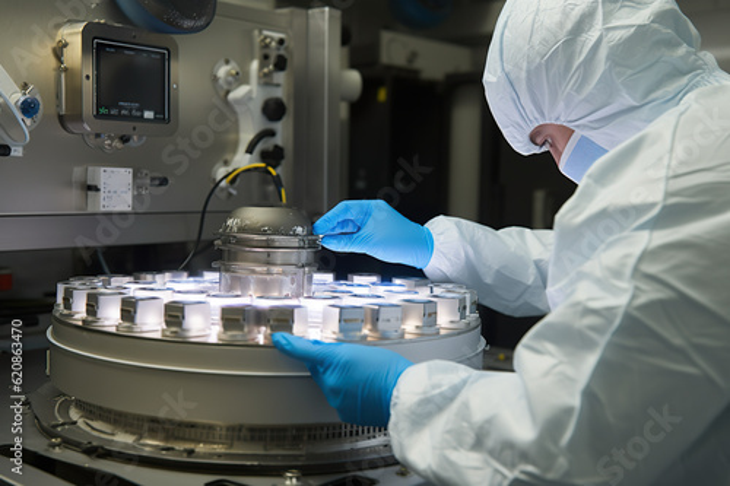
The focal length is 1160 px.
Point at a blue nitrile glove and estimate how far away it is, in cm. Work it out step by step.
Location: (349, 375)
Edges: (272, 334), (390, 397)
Size in the image = √((390 − 272)² + (397 − 334)²) = 134 px
True size ≈ 17.5 cm
Depth = focal length × true size / size in the image = 1160 × 17.5 / 134 = 151.5 cm
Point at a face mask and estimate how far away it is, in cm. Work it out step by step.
Location: (580, 156)
Edges: (565, 175), (592, 140)
Size in the image = √((592 − 565)² + (175 − 140)²) = 44 px
True size ≈ 6.9 cm
Depth = focal length × true size / size in the image = 1160 × 6.9 / 44 = 181.9 cm
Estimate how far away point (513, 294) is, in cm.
216.7
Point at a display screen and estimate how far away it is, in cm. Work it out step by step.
Location: (130, 82)
Edges: (98, 40), (161, 121)
Size in the image = √((161 − 98)² + (121 − 40)²) = 103 px
True size ≈ 18.4 cm
Depth = focal length × true size / size in the image = 1160 × 18.4 / 103 = 207.2 cm
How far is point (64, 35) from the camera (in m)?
1.975
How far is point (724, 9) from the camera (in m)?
2.186
